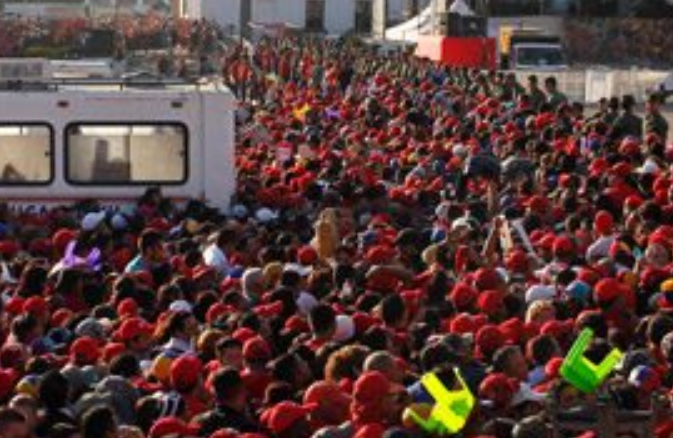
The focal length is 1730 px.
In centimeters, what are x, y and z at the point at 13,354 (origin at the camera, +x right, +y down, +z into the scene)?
(-193, 81, 1031)

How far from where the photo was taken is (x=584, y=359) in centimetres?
777

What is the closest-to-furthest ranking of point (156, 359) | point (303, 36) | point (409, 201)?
point (156, 359), point (409, 201), point (303, 36)

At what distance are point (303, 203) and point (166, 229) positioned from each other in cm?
194

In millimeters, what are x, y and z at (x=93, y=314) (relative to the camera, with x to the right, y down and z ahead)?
(-1731, 678, 12322)

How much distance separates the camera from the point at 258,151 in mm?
23305

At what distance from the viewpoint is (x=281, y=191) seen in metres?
18.7

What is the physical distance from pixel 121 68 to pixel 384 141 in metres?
5.12

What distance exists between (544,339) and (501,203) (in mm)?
7076

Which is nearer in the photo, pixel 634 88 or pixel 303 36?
pixel 634 88

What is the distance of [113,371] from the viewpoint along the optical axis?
996 centimetres

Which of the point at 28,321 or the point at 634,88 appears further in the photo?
the point at 634,88

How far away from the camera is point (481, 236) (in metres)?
15.1

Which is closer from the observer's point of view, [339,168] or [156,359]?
[156,359]

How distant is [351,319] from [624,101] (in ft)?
39.3

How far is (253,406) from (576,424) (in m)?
2.74

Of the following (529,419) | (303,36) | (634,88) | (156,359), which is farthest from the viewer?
(303,36)

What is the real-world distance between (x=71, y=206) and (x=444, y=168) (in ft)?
14.1

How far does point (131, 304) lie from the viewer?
1162 cm

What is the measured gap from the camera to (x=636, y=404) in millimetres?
8396

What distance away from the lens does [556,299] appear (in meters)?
11.8

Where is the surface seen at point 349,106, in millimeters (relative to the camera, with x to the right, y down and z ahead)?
(202, -1832, 28112)

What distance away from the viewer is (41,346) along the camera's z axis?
10891 mm
